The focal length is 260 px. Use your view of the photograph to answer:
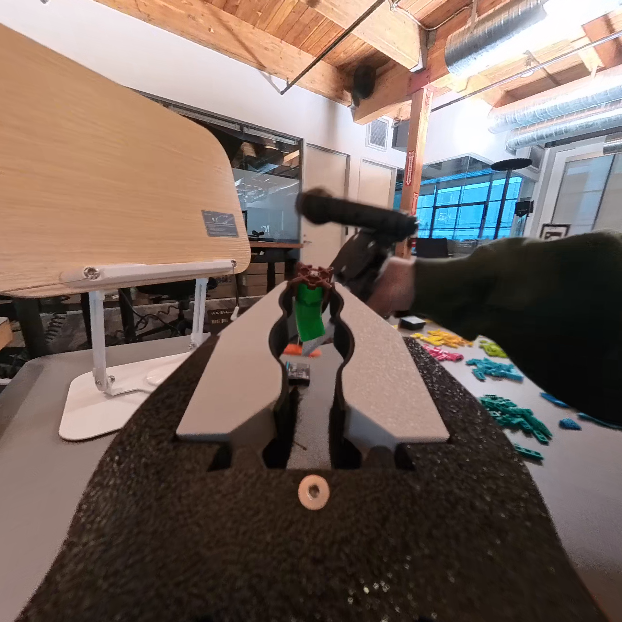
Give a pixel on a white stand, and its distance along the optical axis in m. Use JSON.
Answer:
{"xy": [98, 337], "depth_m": 0.300}

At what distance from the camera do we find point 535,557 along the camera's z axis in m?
0.045

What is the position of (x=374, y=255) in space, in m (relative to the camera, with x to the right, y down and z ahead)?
(0.063, -0.055, 0.258)

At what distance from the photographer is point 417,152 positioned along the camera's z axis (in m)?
3.572

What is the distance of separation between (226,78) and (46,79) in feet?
13.475

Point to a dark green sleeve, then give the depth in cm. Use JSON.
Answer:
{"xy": [525, 313], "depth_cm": 25.2}

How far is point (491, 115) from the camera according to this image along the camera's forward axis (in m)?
4.157

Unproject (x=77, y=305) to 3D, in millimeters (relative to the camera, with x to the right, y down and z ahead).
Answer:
(-2578, -55, 2882)

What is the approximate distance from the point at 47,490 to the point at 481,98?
6.031 meters

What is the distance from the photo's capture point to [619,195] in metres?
4.640

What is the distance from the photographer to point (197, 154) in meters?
0.398

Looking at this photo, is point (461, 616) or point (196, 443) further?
point (196, 443)

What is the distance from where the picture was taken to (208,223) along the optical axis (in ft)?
1.306

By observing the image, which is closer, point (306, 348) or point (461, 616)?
point (461, 616)

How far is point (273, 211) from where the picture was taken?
13.496 feet

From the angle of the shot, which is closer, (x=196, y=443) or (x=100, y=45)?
(x=196, y=443)

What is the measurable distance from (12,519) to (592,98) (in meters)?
5.762

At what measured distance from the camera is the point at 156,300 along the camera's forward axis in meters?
2.075

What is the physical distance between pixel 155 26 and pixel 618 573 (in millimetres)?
4527
